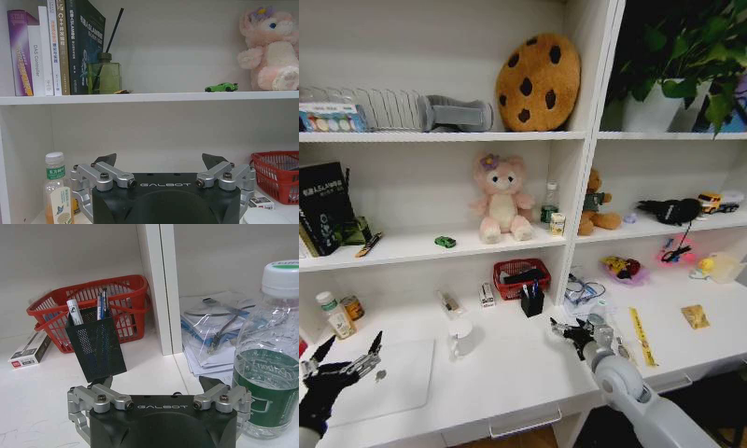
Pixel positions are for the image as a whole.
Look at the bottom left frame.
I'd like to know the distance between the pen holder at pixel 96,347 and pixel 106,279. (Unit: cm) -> 26.4 cm
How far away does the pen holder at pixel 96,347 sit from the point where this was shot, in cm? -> 29.4 cm
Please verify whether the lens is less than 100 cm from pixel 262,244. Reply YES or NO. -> YES
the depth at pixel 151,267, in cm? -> 27.3 cm
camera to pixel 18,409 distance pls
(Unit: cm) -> 29.1 cm
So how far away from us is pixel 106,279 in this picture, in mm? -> 492 mm
